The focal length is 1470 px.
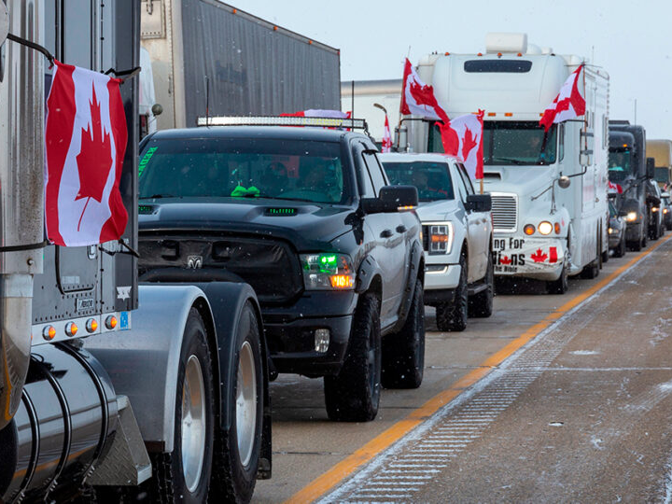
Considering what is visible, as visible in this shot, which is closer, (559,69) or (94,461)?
(94,461)

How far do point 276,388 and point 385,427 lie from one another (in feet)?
6.71

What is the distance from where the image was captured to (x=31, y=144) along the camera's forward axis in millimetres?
4111

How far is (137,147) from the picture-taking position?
5.43 meters

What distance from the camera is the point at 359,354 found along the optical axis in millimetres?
9087

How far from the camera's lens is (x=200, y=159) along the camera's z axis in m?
9.84

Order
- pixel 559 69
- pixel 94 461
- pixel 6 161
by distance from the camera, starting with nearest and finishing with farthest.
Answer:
pixel 6 161 → pixel 94 461 → pixel 559 69

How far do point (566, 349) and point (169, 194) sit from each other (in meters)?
5.47

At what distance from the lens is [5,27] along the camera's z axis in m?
3.86

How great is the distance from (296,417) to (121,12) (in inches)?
177

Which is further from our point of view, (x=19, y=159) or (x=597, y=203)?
(x=597, y=203)

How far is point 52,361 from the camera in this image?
4.88 metres

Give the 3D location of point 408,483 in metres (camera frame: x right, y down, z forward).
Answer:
(0.36, 1.16, 7.36)

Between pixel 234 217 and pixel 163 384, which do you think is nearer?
pixel 163 384

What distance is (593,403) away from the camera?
10.2 meters

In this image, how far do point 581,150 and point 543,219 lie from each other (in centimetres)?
146

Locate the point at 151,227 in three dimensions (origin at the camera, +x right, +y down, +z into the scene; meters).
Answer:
(-1.10, -0.15, 8.77)

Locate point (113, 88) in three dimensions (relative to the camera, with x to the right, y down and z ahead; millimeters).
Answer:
(-738, -543, 4854)

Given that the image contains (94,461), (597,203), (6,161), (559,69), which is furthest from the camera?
(597,203)

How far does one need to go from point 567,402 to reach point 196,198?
3.00 metres

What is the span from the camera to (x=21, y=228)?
4.07m

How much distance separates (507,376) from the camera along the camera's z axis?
11.8 metres

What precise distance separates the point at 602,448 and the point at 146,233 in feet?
9.70
